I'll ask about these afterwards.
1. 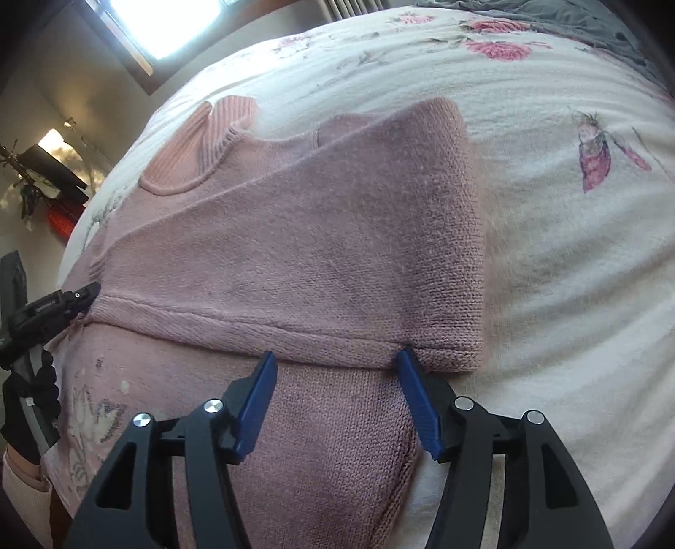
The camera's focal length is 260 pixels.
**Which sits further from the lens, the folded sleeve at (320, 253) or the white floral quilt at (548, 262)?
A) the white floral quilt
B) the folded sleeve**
B

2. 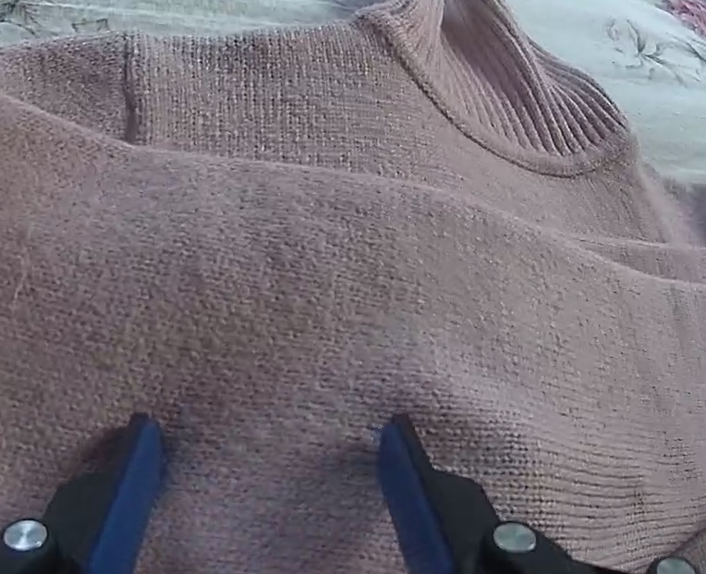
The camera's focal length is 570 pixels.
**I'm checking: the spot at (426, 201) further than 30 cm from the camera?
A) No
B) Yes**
A

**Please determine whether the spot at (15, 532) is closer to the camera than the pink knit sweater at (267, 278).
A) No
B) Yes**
B

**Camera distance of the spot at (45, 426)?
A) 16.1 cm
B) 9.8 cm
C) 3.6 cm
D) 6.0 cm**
B

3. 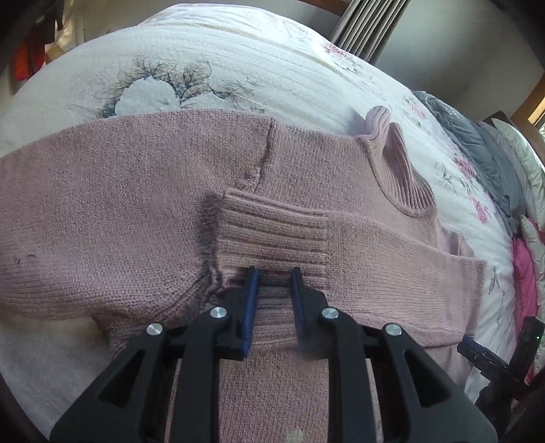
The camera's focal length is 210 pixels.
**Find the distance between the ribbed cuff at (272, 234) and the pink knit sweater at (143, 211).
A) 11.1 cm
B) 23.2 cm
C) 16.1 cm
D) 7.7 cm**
D

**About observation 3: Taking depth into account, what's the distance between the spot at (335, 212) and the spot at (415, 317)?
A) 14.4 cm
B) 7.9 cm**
A

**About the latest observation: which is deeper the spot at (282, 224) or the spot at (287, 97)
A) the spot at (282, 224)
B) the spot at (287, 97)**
B

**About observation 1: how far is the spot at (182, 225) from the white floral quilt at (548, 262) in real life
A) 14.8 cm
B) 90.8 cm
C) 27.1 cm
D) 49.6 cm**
C

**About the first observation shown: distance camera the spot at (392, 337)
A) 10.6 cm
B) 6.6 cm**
A

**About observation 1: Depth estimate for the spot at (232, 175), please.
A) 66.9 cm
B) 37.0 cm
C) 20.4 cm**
C

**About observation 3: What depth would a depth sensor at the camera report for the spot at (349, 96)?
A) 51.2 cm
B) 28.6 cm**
B

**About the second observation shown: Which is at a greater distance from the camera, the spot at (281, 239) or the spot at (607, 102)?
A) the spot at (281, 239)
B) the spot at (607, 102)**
B

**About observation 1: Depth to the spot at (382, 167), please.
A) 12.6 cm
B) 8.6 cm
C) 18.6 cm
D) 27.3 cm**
A

